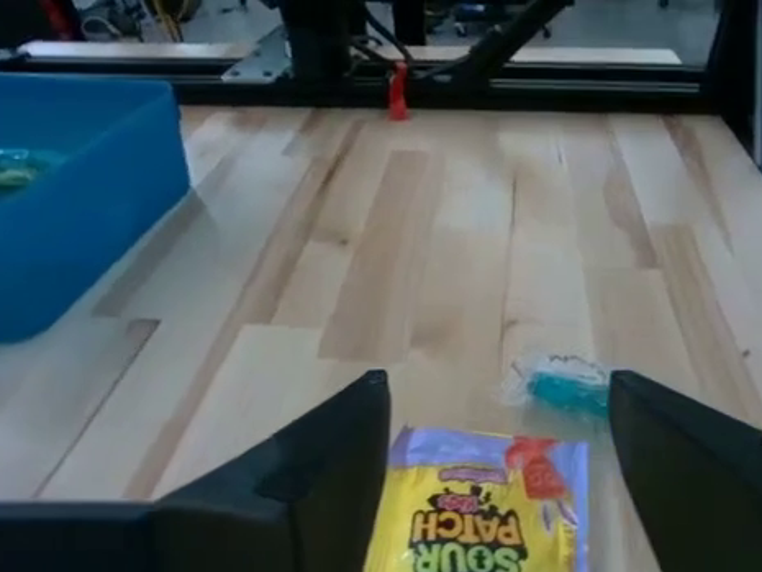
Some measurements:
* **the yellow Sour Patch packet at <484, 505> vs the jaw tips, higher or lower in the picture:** Lower
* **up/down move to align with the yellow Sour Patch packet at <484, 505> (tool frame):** Down: 7.6 centimetres
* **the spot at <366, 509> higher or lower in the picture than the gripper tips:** Lower
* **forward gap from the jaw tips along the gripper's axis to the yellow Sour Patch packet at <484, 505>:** 5.3 centimetres
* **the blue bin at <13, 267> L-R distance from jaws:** Left: 21.5 centimetres
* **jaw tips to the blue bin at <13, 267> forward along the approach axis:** 13.7 centimetres
